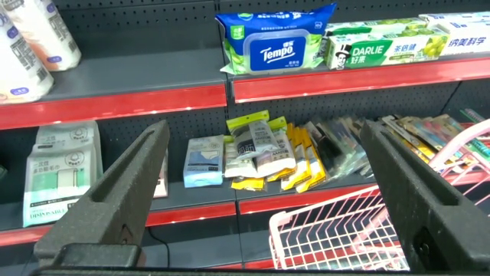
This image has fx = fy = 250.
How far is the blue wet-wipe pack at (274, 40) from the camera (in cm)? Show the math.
True size ≈ 16.4 cm
Edge pixels: (225, 45), (321, 36)
Size in the image = √((321 − 225)² + (45 − 36)²) = 96 px
Depth = focal length × true size ÷ size in the image = 250 × 16.4 ÷ 96 = 42.7 cm
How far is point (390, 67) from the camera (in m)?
0.475
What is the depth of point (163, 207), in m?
0.743
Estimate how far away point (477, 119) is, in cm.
92.2
